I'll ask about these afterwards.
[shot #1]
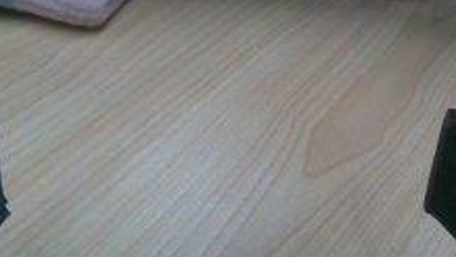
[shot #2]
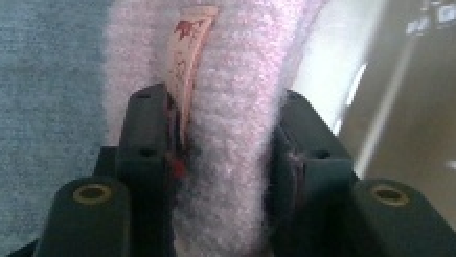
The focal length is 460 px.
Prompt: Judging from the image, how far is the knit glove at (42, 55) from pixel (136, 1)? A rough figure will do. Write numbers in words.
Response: One inch.

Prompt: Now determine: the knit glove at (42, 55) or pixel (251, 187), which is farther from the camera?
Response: The knit glove at (42, 55).

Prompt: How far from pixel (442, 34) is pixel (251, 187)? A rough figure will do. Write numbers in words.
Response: Three inches.

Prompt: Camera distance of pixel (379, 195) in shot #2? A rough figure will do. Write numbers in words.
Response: Three inches.

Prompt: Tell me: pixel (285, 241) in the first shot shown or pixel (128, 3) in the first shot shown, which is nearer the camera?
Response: Pixel (285, 241) in the first shot shown.

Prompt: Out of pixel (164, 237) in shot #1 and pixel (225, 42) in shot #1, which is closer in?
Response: Pixel (164, 237) in shot #1.

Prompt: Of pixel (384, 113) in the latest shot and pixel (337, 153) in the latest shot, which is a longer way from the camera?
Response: Pixel (384, 113) in the latest shot.

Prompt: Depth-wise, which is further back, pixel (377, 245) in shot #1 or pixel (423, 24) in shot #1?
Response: Pixel (423, 24) in shot #1.

